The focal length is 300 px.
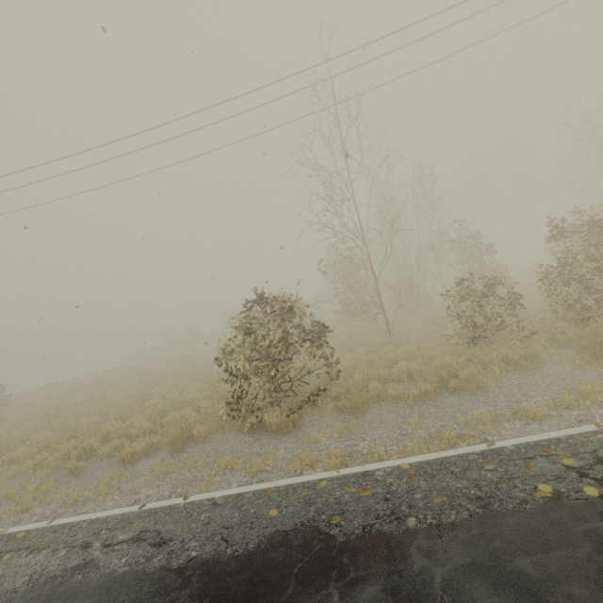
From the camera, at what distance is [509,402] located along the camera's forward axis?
18.6ft

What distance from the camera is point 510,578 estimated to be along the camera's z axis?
2498 millimetres

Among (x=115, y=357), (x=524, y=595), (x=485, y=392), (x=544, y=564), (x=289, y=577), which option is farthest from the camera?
(x=115, y=357)

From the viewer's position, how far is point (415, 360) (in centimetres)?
909

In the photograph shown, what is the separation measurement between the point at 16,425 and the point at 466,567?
17117 millimetres

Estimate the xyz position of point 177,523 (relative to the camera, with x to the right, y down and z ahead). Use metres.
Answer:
(-1.77, 3.16, 4.30)

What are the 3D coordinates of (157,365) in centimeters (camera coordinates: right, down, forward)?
(-977, 432, 2050)

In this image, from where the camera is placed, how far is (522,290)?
14734 mm

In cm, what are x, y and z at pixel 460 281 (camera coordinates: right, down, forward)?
(475, -61, 902)

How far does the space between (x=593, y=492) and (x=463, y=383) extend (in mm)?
3270

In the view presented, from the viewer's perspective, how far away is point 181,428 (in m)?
7.64

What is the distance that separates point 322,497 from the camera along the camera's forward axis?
410cm

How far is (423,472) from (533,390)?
3427 mm

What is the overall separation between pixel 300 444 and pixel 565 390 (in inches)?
194

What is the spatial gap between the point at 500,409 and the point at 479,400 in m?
0.50

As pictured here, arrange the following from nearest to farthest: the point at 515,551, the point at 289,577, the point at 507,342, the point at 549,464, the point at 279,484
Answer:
the point at 515,551
the point at 289,577
the point at 549,464
the point at 279,484
the point at 507,342

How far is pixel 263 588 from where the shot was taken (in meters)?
2.95

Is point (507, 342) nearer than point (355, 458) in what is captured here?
No

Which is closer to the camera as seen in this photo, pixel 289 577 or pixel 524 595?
pixel 524 595

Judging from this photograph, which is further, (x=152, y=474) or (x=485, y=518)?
(x=152, y=474)
